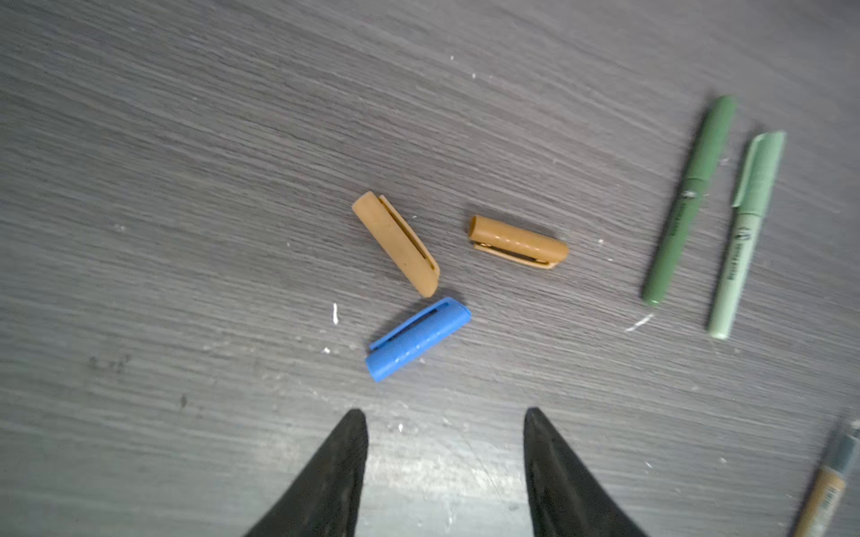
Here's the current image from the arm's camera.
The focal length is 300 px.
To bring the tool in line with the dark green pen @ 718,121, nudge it right.
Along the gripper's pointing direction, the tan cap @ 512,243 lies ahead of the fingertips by 8.9 centimetres.
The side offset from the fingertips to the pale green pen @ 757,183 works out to 21.8 centimetres to the right.
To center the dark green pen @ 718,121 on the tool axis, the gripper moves 18.4 centimetres to the right and 7.3 centimetres up.
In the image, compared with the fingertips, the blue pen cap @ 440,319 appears higher.
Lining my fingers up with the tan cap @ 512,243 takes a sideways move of 4.1 centimetres to the right.
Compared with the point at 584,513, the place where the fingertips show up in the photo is higher.
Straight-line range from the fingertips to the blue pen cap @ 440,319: 6.6 centimetres.
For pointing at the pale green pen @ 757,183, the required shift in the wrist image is up.
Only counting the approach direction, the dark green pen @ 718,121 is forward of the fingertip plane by 14.9 centimetres.
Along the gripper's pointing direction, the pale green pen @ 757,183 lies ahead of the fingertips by 13.9 centimetres.
